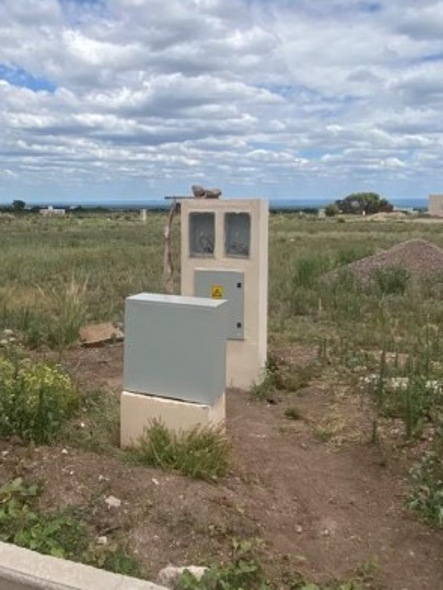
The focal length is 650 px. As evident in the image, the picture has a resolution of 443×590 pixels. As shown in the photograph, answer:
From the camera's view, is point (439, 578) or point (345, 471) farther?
point (345, 471)

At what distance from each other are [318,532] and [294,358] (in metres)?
3.58

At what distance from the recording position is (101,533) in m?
3.45

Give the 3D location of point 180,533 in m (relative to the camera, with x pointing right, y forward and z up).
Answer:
(-0.24, 3.48, -1.23)

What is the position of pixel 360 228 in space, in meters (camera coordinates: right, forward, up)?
(9.50, 47.40, 4.81)

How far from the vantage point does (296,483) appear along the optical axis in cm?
422

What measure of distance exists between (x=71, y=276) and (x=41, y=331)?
221 inches

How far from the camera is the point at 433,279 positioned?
43.6ft

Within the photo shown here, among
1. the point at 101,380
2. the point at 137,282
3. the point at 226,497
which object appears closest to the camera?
the point at 226,497

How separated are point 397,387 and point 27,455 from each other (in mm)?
3163

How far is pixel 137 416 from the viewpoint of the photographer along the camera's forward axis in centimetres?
437

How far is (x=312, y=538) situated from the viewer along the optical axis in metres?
3.62

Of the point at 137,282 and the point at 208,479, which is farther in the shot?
the point at 137,282

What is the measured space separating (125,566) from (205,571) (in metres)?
0.38

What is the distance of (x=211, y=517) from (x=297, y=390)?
259 centimetres

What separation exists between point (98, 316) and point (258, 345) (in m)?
3.79

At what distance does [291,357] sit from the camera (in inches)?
286

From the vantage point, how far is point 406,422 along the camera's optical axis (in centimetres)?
507

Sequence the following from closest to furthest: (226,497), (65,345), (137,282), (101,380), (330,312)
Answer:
(226,497) < (101,380) < (65,345) < (330,312) < (137,282)

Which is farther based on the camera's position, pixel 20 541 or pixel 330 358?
pixel 330 358

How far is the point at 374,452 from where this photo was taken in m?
4.71

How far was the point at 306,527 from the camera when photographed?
3.72m

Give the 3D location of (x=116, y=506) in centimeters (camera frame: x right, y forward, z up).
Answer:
(-60, 368, -117)
